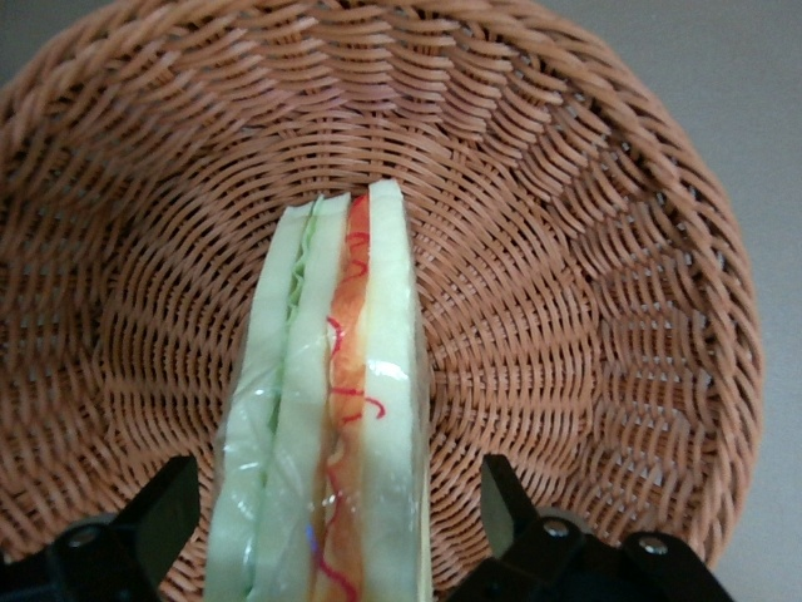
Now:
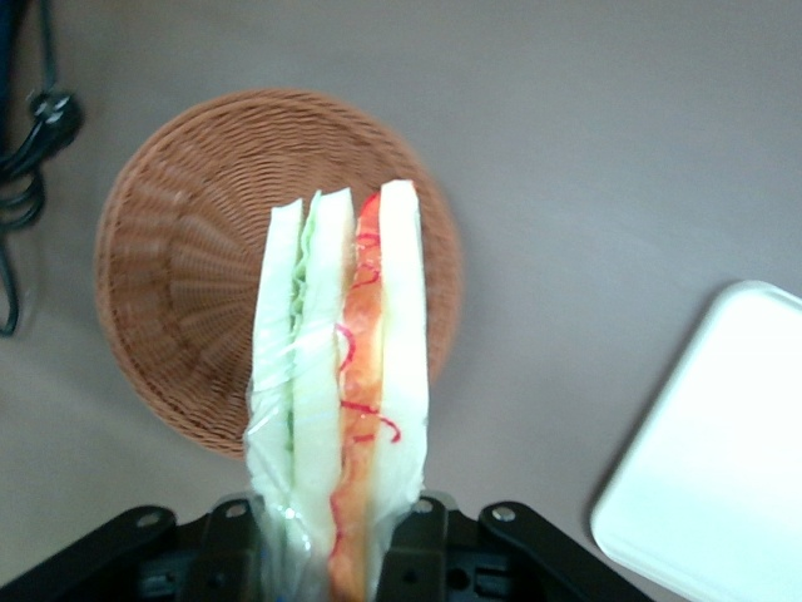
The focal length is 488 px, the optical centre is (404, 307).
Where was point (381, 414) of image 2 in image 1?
moved
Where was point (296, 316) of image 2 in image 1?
moved
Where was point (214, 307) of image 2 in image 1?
[184, 380]
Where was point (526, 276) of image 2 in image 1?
[762, 512]
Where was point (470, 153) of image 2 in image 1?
[768, 273]
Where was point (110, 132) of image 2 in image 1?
out of view
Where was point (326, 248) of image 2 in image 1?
moved
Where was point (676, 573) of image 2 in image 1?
out of view
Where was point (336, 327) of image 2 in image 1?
moved
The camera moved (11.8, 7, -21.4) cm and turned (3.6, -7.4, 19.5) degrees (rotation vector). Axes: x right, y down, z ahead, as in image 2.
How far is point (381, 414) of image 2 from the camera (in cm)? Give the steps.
Match in image 1: it moved, so can't triangulate
Estimated depth: about 11.2 cm
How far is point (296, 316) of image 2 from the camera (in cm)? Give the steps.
Match in image 1: it moved, so can't triangulate
Estimated depth: about 12.2 cm
